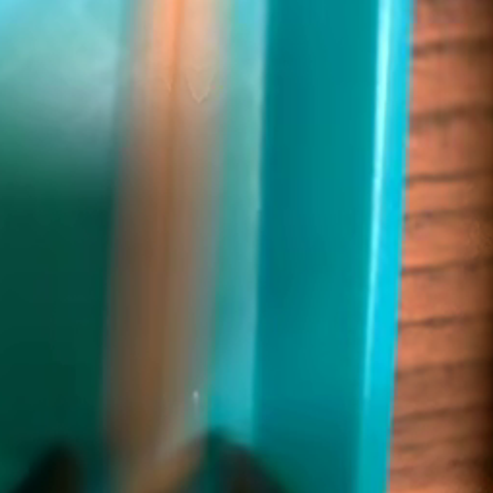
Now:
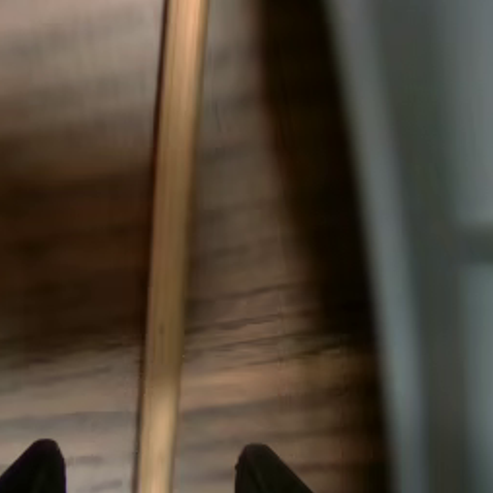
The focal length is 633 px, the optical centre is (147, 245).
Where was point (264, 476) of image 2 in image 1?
on the gripper
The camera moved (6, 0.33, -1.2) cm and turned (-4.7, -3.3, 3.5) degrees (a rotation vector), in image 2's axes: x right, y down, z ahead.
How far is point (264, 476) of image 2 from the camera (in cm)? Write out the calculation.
In image 1: it moves with the camera, so can't triangulate
Depth ≈ 8.1 cm
